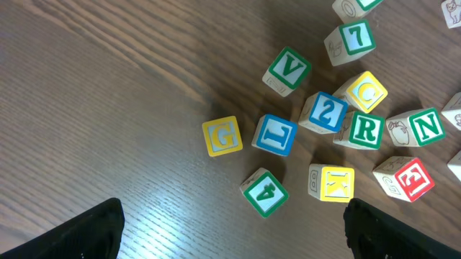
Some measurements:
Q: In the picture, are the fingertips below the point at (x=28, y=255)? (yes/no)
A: No
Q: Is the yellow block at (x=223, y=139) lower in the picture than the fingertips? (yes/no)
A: No
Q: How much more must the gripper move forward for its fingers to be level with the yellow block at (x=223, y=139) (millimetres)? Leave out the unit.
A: 105
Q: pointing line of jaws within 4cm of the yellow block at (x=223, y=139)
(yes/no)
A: Yes
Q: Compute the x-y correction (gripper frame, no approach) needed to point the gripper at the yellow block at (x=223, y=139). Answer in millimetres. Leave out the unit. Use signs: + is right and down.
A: (-7, 24)
